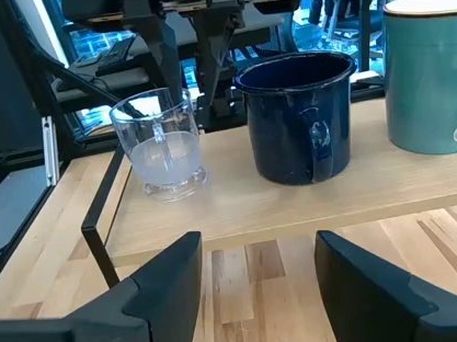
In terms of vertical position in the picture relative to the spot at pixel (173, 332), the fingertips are further up.
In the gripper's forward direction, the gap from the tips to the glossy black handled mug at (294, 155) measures 183 millimeters.
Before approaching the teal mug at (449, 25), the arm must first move 145 millimeters right and 74 millimeters up.
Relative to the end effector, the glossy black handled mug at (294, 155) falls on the right.
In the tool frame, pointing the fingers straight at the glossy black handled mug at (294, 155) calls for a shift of 43 millimeters right and 23 millimeters down.
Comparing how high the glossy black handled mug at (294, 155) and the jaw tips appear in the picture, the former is higher.
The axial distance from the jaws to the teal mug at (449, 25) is 175 millimeters.
